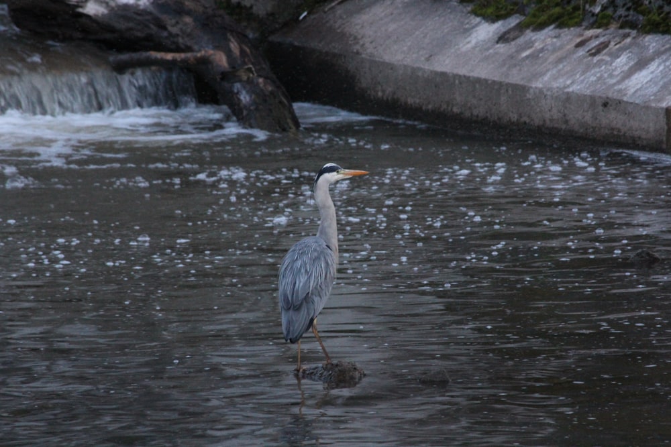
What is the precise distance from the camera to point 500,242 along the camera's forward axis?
19.3m

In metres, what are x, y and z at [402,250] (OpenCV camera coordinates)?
(0.62, 0.25, 18.97)

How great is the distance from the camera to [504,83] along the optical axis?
29625 mm

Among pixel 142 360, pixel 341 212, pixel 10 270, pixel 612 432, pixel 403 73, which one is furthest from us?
pixel 403 73

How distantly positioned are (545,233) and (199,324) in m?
5.63

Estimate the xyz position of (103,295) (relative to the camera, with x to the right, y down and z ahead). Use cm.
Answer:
(-188, 58, 1667)

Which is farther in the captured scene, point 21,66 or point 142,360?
point 21,66

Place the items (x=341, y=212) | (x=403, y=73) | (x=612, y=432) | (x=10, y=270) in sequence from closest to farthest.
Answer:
(x=612, y=432)
(x=10, y=270)
(x=341, y=212)
(x=403, y=73)

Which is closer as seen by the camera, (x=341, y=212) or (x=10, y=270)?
(x=10, y=270)

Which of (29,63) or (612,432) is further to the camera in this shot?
(29,63)

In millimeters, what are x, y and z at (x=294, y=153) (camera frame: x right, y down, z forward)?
(-586, -991, 29234)

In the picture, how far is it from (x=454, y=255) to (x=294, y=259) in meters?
4.73

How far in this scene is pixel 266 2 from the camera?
4000 cm

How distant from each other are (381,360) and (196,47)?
67.1ft

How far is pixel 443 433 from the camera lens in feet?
35.8

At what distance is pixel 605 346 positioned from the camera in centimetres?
1354

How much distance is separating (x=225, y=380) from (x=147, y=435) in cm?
165

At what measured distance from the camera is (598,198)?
2242 cm

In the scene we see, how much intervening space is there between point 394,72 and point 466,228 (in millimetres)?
13445

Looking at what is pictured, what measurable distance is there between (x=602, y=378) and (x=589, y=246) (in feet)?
20.6

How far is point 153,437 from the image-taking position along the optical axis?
36.4ft

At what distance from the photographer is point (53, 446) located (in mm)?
10836

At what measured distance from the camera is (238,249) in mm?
19312
